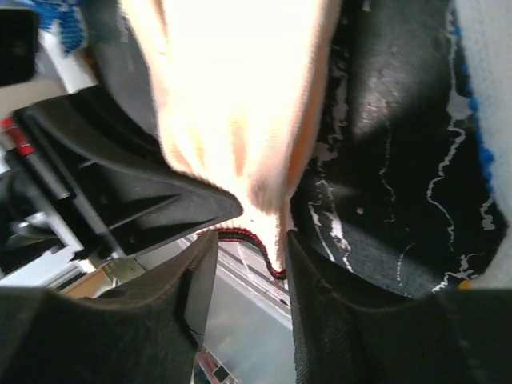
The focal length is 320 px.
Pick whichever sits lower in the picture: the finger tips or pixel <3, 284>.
pixel <3, 284>
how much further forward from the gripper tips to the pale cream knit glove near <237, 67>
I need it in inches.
1.4 in
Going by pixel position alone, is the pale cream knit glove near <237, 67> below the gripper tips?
no
